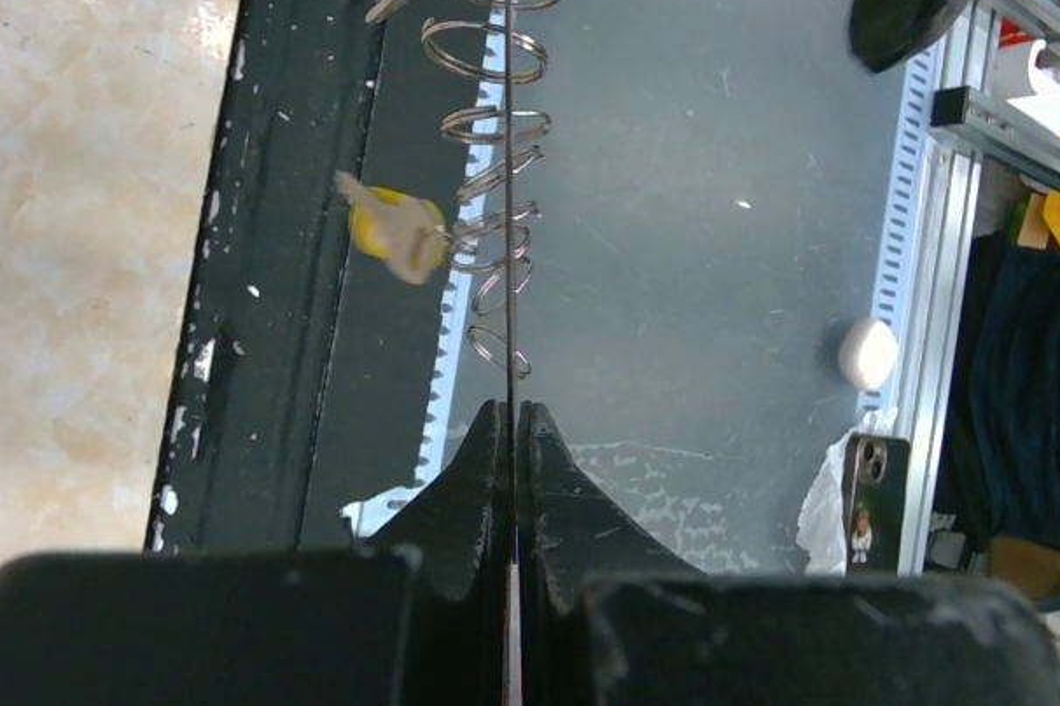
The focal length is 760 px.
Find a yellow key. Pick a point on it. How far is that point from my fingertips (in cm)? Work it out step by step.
Where the fingertips would meet: at (516, 407), depth ≈ 14.9 cm
Yellow key: at (392, 217), depth ≈ 35.8 cm
Ahead = object depth - fingertip depth = 35.8 - 14.9 = 20.9 cm
Right of the fingertips ≈ -5.8 cm
Down from the fingertips ≈ -6.3 cm
Total distance = √(ahead² + right² + down²) = √(20.9² + (-5.8)² + (-6.3)²) = 22.6 cm
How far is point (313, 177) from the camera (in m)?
0.342
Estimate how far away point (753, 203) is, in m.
0.492
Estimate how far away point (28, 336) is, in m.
0.289
